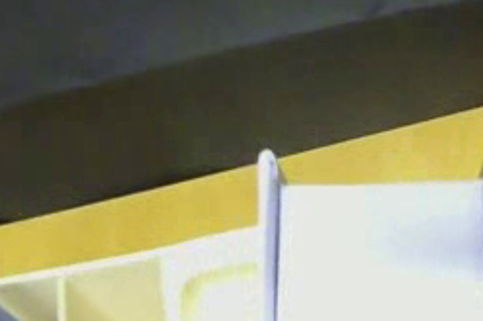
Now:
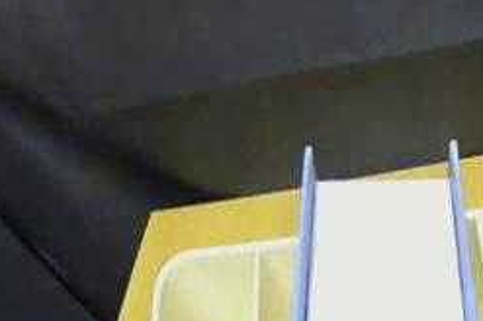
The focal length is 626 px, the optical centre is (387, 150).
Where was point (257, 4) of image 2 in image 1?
out of view
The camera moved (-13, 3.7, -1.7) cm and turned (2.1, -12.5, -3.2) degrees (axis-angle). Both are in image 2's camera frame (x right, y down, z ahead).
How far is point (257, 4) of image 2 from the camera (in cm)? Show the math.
Match in image 1: out of view, so can't triangulate
Estimated depth ~ 59.6 cm
